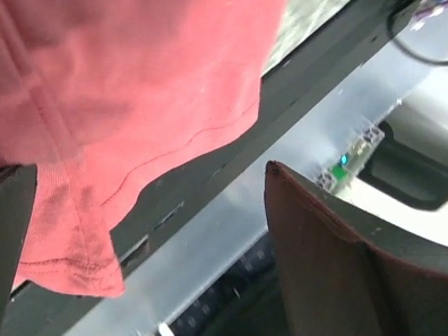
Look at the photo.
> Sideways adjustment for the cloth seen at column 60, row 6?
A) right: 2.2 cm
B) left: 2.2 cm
B)
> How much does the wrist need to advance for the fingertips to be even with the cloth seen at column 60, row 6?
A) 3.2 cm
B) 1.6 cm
B)
